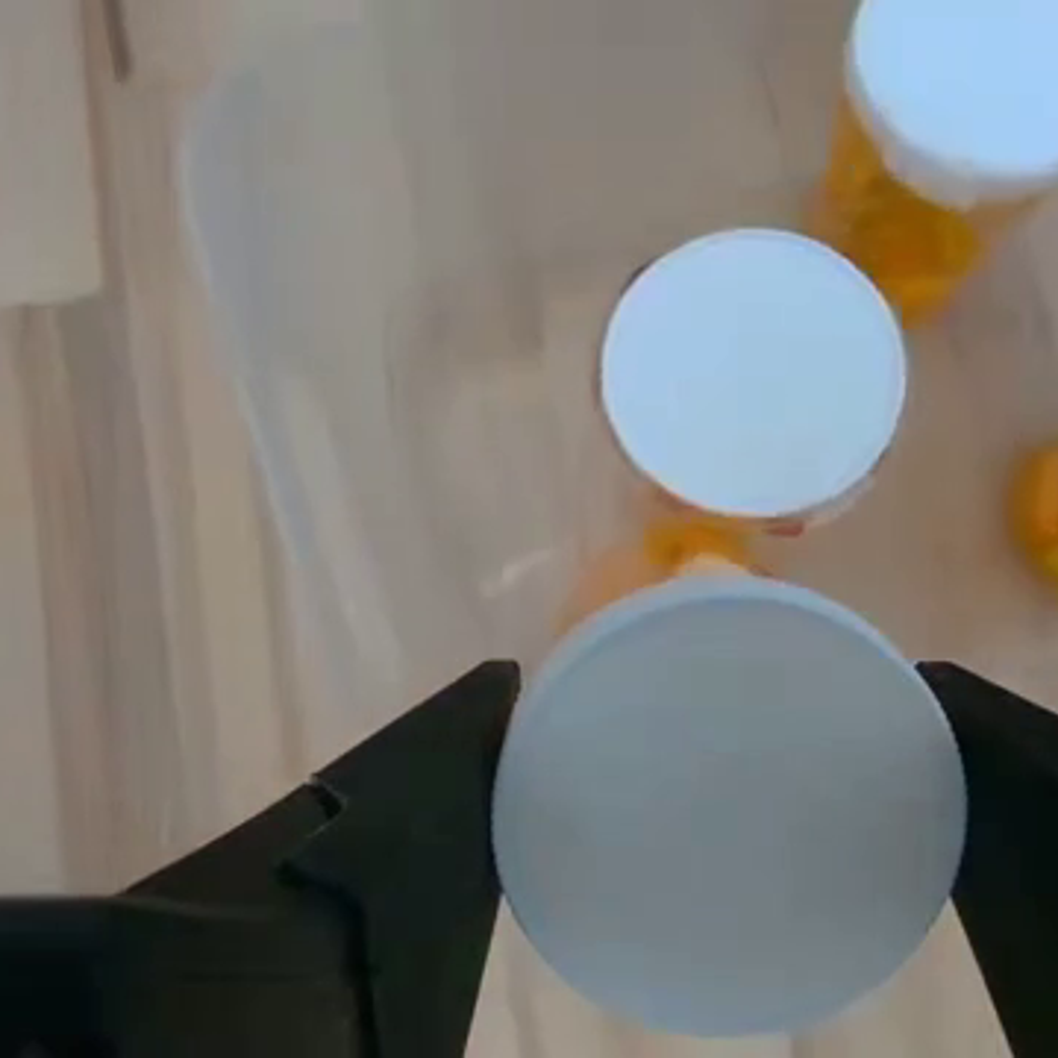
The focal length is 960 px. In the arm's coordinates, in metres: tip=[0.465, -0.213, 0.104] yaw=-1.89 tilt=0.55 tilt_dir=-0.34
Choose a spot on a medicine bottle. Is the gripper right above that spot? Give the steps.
Medicine bottle: pixel (727, 806)
Going straight down, the gripper lands at: (736, 696)
Gap right in the image ≈ -0.003 m
Gap up in the image ≈ -0.010 m
Image right, in the arm's axes = (cos(yaw), sin(yaw)) = (cos(-1.89), sin(-1.89)) = (-0.314, -0.949)
Image up, in the arm's axes = (-sin(yaw), cos(yaw)) = (0.949, -0.314)
Move = gap right × image right + gap up × image up = -0.003 × (-0.314, -0.949) + (-0.010) × (0.949, -0.314) = (-0.009, 0.006) m
Target = tip + move = (0.465, -0.213) + (-0.009, 0.006) = (0.456, -0.207) m
Length of the move = √((-0.009)² + 0.006²) = 0.011 m
Lined up (within 0.02 m)? 0.011 < 0.02, so yes
